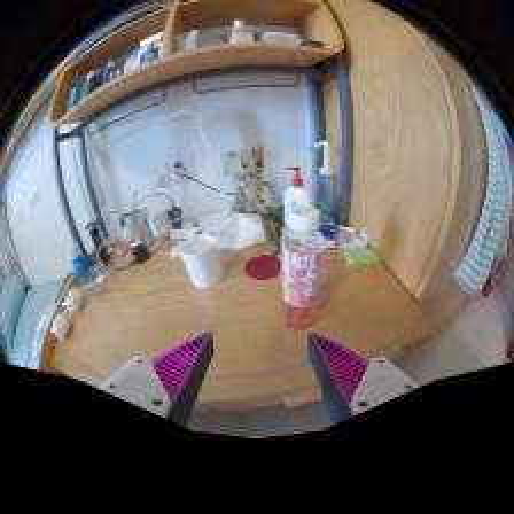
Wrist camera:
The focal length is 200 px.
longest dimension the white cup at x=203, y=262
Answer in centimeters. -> Somewhere around 11.9 centimeters.
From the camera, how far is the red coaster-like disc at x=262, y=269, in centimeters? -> Somewhere near 44.8 centimeters.
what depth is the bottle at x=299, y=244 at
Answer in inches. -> Looks like 8.9 inches.
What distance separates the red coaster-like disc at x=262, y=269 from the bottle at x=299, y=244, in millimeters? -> 229 millimeters or so.
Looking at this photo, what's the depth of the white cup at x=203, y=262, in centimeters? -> About 37.5 centimeters.
